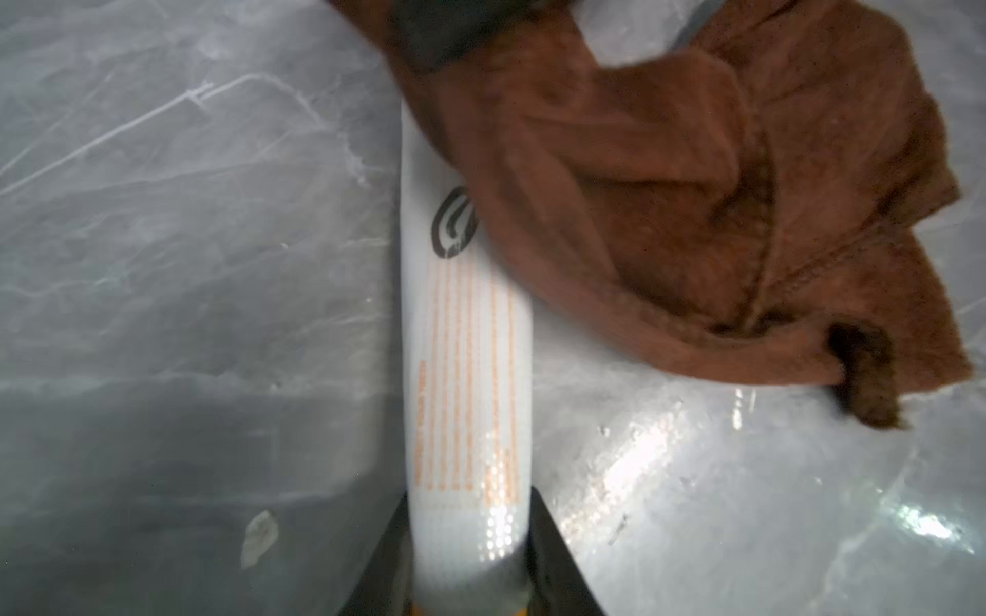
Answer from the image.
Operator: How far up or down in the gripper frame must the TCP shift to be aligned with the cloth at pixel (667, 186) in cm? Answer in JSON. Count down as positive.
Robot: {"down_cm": -7.3}
